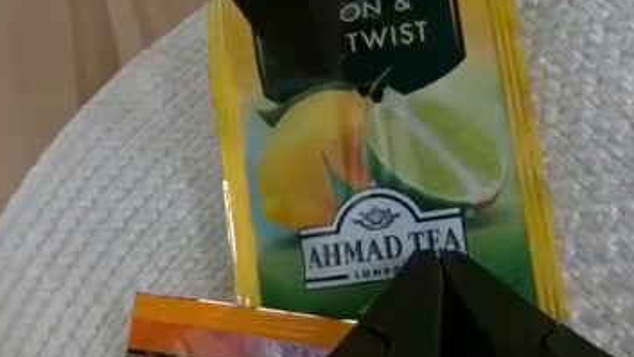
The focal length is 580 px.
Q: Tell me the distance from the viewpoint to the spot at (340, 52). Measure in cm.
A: about 10.3 centimeters
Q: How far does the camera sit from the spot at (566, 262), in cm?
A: about 9.2 centimeters
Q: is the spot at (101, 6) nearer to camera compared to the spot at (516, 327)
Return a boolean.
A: false
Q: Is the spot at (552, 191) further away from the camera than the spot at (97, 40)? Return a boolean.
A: false
